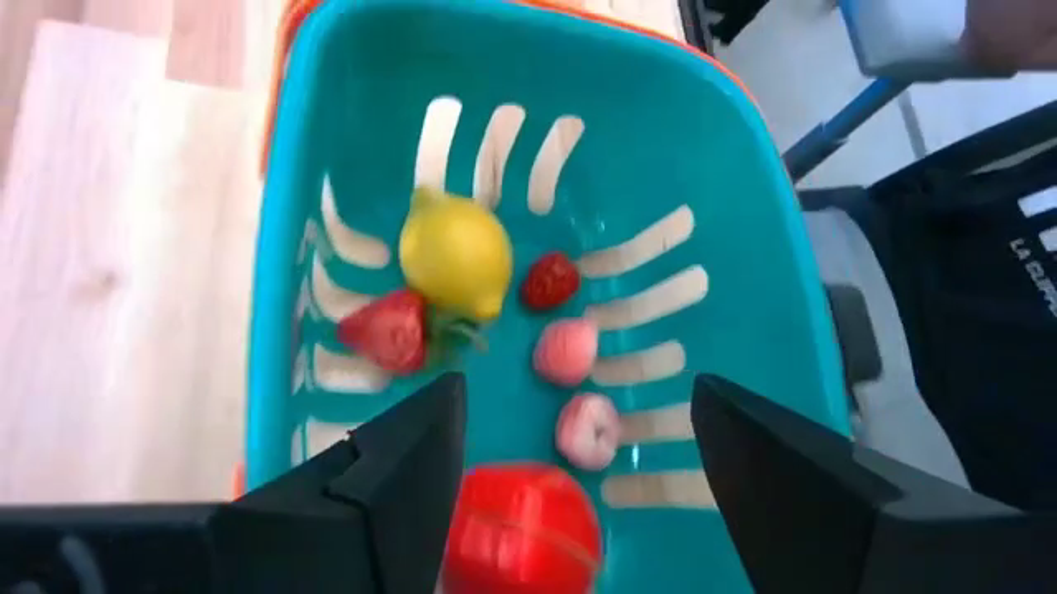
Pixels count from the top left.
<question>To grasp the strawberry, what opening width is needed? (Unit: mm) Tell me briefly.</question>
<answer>Measured across, the strawberry comes to 34 mm.</answer>
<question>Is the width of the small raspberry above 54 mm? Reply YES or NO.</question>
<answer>NO</answer>
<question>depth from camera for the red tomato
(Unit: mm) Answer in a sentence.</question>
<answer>The camera is separated from the red tomato by 169 mm.</answer>
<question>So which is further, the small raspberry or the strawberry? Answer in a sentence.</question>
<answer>Measured from the camera, the farther of the small raspberry and the strawberry is the small raspberry.</answer>
